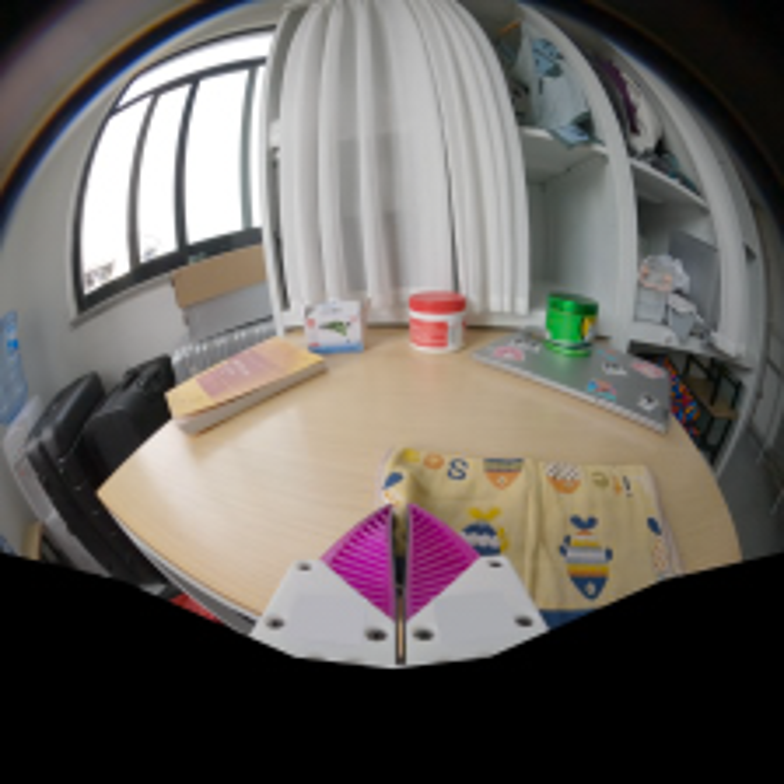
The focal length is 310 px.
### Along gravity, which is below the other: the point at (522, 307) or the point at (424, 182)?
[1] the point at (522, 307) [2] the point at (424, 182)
[1]

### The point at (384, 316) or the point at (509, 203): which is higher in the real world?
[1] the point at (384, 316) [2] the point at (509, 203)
[2]

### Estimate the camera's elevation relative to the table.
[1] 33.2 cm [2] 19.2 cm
[2]

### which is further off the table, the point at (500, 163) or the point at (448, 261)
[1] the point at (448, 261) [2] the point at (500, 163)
[2]

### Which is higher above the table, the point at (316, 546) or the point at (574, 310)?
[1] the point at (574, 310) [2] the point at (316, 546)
[1]

